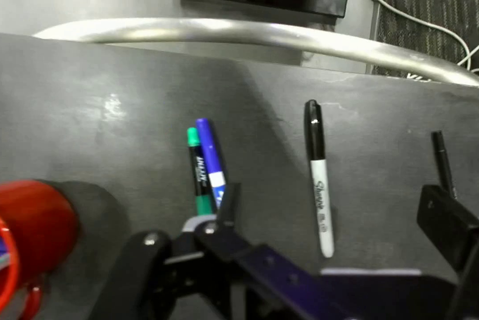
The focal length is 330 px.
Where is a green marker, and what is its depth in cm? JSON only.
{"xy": [195, 150], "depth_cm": 27.2}
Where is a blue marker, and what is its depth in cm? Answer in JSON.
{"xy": [203, 123], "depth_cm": 27.0}
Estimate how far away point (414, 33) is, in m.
1.118
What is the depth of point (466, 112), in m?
0.283
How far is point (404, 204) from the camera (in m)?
0.288
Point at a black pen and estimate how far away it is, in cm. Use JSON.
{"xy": [313, 116], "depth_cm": 27.1}
